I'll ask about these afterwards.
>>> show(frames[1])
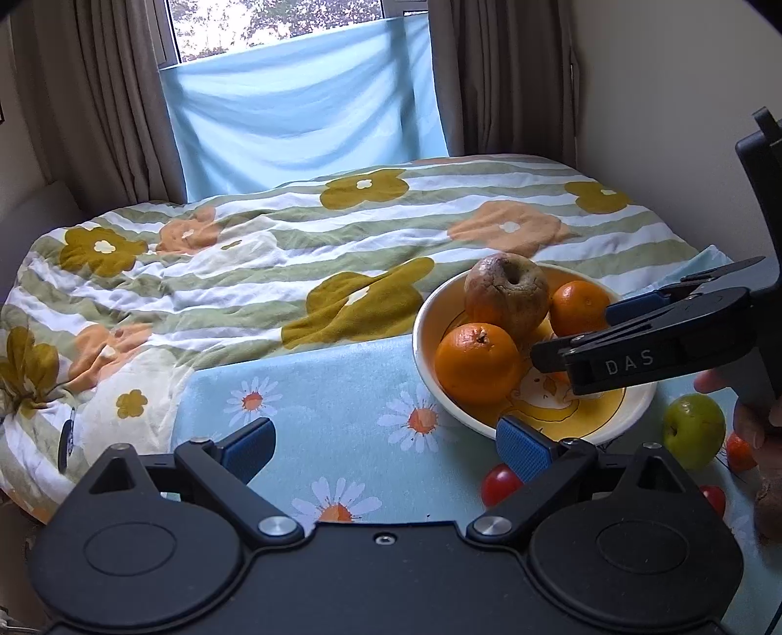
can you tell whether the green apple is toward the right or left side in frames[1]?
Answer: right
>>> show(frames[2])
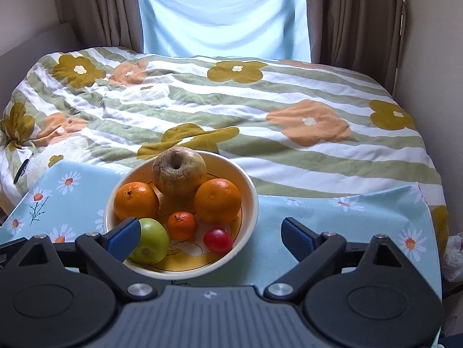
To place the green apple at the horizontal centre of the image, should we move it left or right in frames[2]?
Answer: right
